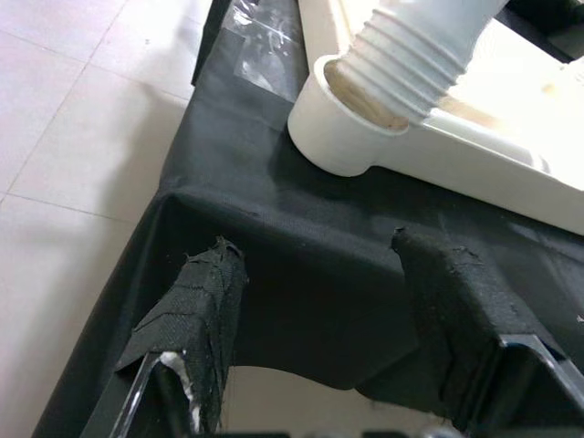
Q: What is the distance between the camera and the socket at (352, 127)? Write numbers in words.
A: eighteen centimetres
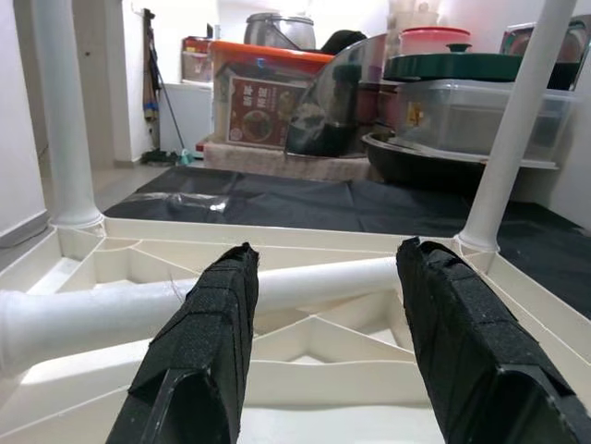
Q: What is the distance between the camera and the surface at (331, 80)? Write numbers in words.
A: one hundred six centimetres
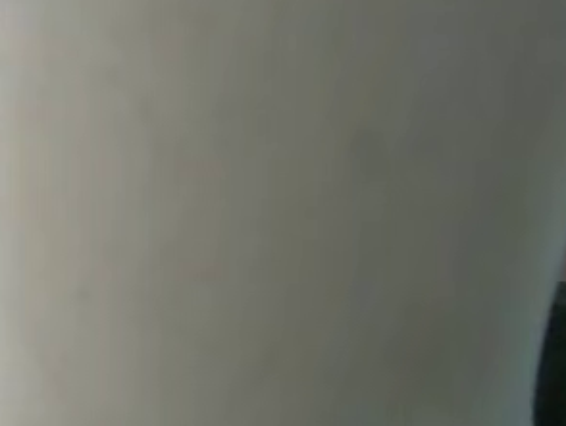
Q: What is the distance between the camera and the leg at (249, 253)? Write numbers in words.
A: six centimetres
